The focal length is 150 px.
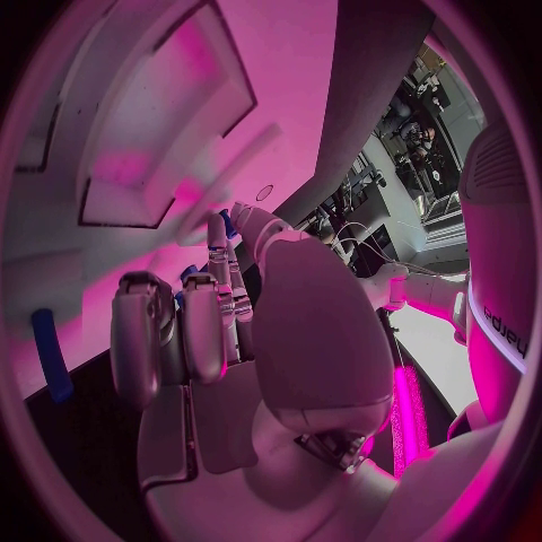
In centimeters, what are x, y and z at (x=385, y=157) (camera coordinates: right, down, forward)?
(215.1, -163.9, 196.3)

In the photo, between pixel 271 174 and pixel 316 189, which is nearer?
pixel 271 174

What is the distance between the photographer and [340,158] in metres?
0.256

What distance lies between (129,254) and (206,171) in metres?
0.074

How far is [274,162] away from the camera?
0.119m

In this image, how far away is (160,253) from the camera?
11.5 centimetres

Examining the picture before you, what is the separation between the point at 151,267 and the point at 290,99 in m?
0.154

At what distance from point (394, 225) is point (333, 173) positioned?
2.955 m

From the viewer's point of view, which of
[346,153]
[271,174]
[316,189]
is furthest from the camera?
[316,189]

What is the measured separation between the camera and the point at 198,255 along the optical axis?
0.554 feet

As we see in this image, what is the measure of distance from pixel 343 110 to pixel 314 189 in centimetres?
21.2

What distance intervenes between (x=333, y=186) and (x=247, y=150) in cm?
48.1

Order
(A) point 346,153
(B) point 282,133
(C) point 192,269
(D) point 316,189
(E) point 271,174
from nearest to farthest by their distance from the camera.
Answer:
1. (B) point 282,133
2. (E) point 271,174
3. (C) point 192,269
4. (A) point 346,153
5. (D) point 316,189

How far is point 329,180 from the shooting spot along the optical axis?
343 mm

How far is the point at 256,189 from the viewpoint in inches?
5.39

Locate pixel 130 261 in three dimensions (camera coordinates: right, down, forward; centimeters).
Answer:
(-10.4, -0.6, 8.9)

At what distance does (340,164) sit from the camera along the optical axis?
0.288m

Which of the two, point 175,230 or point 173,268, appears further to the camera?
point 173,268

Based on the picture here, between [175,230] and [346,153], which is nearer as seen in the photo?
[175,230]

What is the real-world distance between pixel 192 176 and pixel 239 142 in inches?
1.33

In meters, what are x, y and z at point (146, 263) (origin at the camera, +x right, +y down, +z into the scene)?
(-0.104, -0.005, 0.108)

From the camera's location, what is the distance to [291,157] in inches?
5.40

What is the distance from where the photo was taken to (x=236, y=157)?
0.299ft
